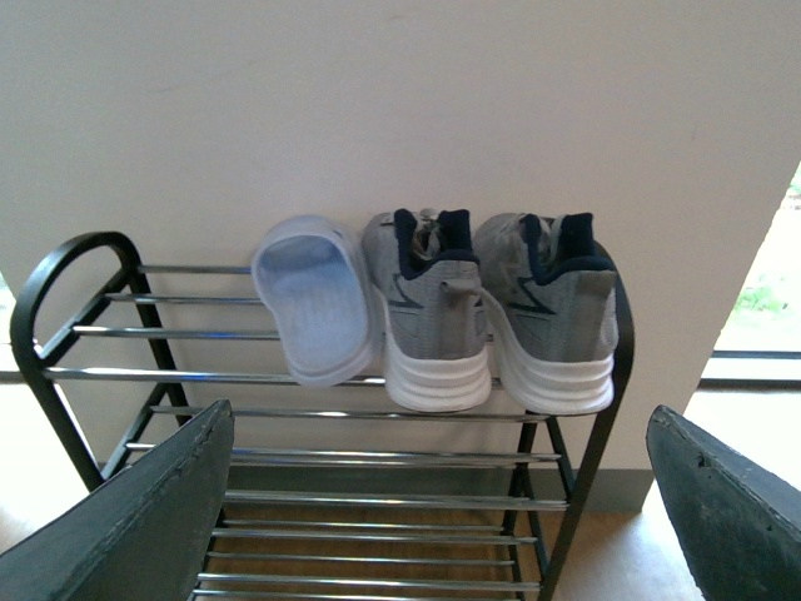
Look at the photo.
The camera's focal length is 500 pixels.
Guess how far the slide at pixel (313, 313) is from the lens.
43.1cm

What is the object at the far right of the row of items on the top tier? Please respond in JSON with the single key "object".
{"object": "grey athletic shoe with a white sole"}

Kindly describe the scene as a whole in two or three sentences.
A rack with a black frame and silver bars stands on a brownish floor in front of a plain, pale wall. White slip-on footwear and two grey athletic shoes with white soles rest towards the right of its top tier, while the left part is empty. Two dark gripper fingers extend into view from the lower left and lower right, and bright areas are visible at both sides.

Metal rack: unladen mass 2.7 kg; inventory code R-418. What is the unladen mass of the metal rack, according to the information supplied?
The unladen mass of the metal rack is 2.7 kg.

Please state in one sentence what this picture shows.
The picture shows a metal rack against a pale wall, holding a white slip-on shoe and a pair of grey athletic shoes on its top tier.

